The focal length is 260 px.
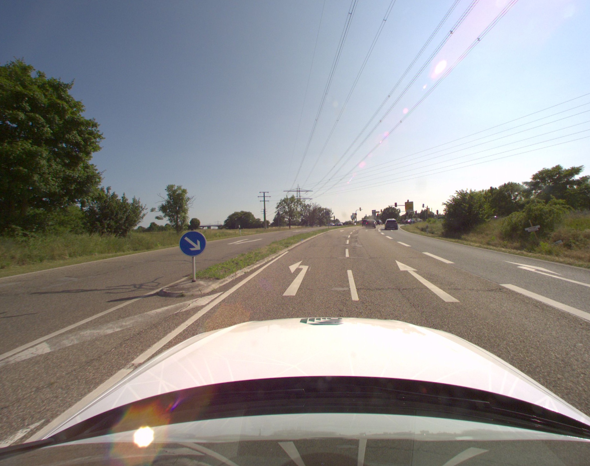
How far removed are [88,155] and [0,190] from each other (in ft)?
12.2

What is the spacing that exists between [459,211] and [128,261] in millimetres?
24478

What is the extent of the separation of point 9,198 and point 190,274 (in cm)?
1196

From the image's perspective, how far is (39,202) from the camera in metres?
14.3

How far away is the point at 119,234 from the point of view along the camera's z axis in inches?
732

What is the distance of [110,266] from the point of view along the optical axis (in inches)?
405

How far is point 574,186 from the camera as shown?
39237mm

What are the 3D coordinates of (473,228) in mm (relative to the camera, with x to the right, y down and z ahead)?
(14938, -360, 20130)

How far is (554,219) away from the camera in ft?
42.2

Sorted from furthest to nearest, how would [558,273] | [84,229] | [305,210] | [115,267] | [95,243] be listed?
[305,210] → [84,229] → [95,243] → [115,267] → [558,273]

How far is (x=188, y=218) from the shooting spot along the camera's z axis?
25337mm

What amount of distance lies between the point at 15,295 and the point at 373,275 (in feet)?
27.6

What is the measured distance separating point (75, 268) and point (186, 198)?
16662 millimetres

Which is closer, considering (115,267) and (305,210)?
(115,267)

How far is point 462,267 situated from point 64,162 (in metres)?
18.0

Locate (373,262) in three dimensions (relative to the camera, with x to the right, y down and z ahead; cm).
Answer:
(286, 105, 904)

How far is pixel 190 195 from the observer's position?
2535cm

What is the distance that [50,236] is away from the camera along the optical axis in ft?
47.7

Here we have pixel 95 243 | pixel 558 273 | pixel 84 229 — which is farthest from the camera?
pixel 84 229

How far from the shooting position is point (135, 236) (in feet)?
65.1

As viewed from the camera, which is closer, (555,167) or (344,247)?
(344,247)

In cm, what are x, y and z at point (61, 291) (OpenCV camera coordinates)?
(-532, 131, 654)

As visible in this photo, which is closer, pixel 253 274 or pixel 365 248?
pixel 253 274
